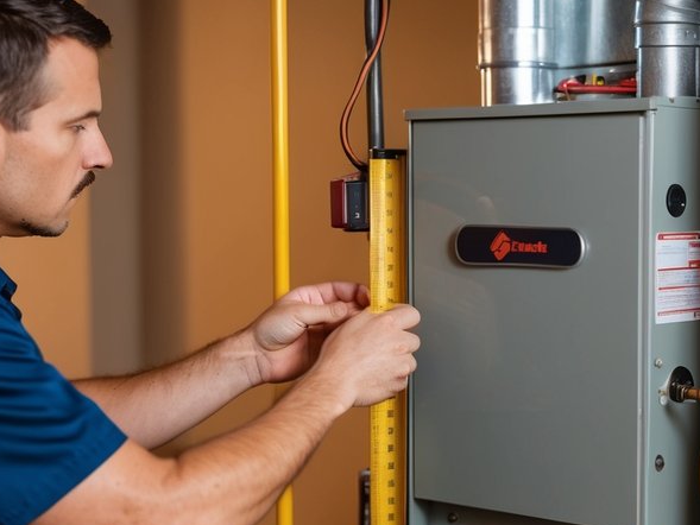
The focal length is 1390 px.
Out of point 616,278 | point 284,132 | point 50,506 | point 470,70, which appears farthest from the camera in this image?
point 470,70

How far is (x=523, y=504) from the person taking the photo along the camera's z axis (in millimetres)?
2037

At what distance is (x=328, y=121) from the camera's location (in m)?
3.98

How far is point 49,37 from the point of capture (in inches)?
66.0

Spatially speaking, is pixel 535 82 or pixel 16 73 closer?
pixel 16 73

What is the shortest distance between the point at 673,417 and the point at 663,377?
0.07 meters

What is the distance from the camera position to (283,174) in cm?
223

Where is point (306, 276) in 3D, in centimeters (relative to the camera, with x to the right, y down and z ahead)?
(-13, 4, 404)

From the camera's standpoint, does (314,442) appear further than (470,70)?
No

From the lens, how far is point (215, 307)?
449 centimetres

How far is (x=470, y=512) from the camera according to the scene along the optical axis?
2.17m

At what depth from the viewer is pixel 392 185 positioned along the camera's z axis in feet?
7.26

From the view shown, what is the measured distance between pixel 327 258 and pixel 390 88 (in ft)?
1.69

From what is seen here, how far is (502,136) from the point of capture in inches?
79.6

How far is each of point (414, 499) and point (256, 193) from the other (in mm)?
2231

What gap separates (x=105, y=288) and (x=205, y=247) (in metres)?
0.36

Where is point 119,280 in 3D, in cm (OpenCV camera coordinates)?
(-77, 6, 463)

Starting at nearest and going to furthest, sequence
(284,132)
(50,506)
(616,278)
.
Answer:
(50,506), (616,278), (284,132)

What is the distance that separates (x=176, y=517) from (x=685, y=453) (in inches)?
31.9

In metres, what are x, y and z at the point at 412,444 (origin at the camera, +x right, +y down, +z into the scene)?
(0.10, 0.28, 2.17)

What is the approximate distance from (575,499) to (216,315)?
104 inches

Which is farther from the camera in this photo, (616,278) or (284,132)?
(284,132)

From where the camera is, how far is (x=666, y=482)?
1.95 metres
